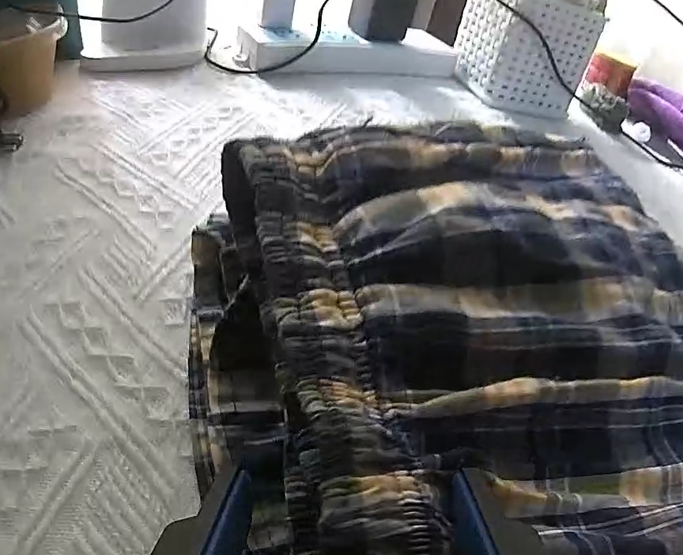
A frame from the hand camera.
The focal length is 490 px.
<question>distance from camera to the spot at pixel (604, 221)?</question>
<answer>17.6 cm</answer>
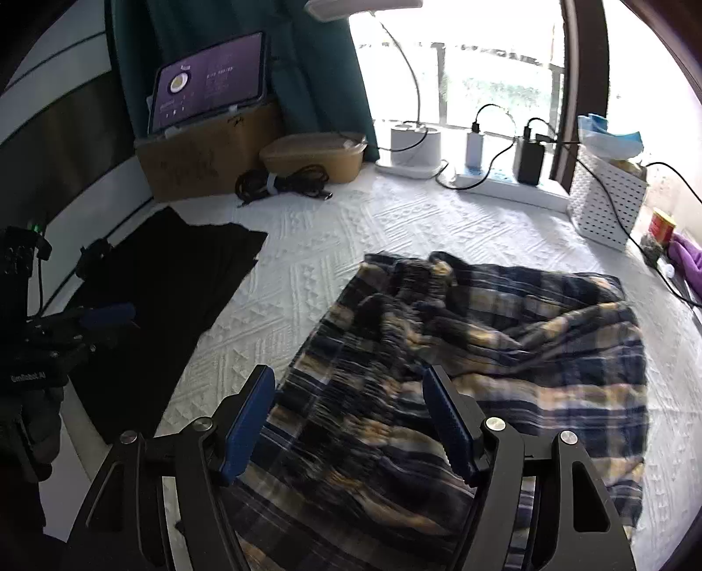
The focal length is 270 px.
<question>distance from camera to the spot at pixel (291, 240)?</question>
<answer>29.5 cm</answer>
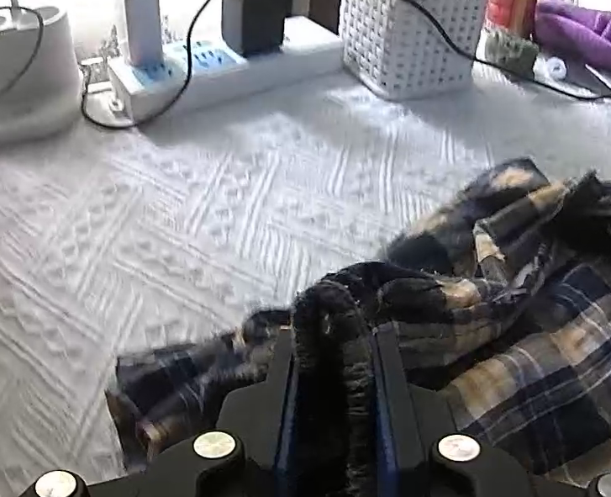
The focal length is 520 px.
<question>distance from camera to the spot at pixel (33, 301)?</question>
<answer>24.0 cm</answer>
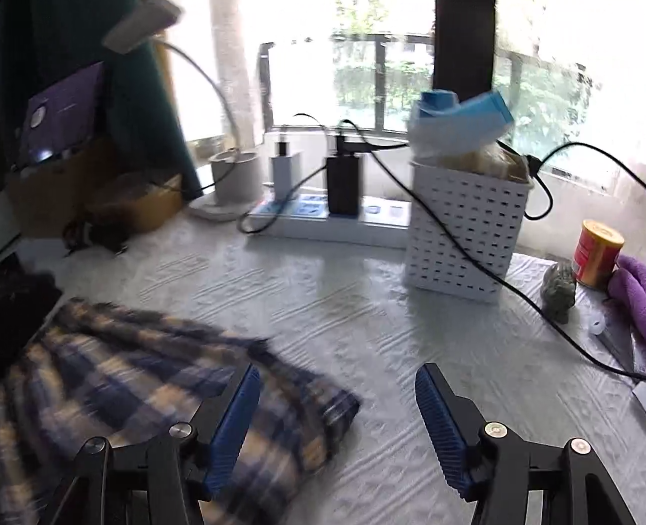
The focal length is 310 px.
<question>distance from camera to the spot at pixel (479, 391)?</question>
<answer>18.0 cm</answer>
